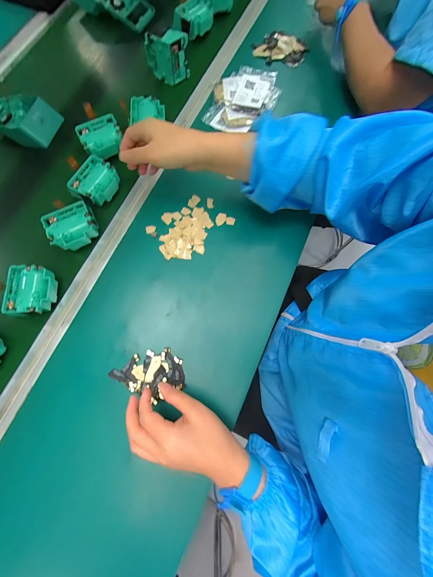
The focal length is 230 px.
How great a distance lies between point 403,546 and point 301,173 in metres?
0.385

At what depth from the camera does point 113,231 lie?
424mm

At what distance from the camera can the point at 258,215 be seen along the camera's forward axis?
43.7 centimetres

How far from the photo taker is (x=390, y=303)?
0.802ft

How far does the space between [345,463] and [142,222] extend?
1.434 feet

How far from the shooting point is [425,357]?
211mm

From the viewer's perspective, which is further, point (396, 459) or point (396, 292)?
point (396, 292)

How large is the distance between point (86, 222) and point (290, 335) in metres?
0.381

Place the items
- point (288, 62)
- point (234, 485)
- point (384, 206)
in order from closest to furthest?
point (234, 485), point (384, 206), point (288, 62)

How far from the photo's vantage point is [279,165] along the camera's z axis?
324 mm

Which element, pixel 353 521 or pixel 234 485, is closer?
pixel 353 521

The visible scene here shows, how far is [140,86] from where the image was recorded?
2.206 ft

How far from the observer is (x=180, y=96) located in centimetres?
65.6

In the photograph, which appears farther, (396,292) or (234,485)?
(234,485)

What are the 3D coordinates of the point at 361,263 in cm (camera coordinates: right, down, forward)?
(18.1, -3.1, 30.0)

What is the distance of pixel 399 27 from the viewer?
1.519ft

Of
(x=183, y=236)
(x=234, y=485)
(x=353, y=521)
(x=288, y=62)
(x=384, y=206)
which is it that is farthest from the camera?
(x=288, y=62)

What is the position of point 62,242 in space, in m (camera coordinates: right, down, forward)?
(-0.252, -0.075, 0.380)

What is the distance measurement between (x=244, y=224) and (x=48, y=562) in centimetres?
65.5

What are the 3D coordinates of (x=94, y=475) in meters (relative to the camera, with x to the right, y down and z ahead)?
(-0.269, 0.410, 0.498)

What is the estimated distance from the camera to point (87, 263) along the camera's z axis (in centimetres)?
40.6

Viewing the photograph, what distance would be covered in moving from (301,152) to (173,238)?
231 millimetres

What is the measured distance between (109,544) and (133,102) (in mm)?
843
